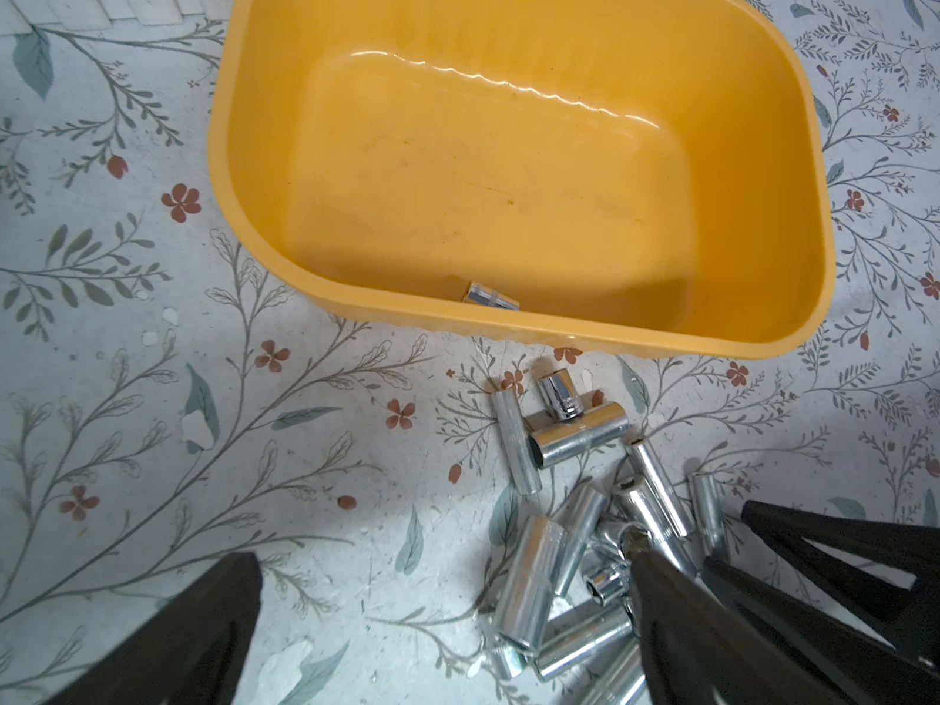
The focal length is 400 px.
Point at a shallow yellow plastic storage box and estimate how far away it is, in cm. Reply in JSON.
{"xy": [572, 153], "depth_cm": 22.0}
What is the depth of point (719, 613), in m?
0.070
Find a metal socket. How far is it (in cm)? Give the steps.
Pixel: (580, 434)
Endpoints: (531, 453), (626, 416)
Span in the image = sqrt((626 - 531)**2 + (453 - 416)**2) = 102 px
True span ~ 4.9 cm
Depth = focal length * true span / span in the image = 400 * 4.9 / 102 = 19.2 cm
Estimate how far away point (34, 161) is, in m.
0.173
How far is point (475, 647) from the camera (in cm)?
17.1
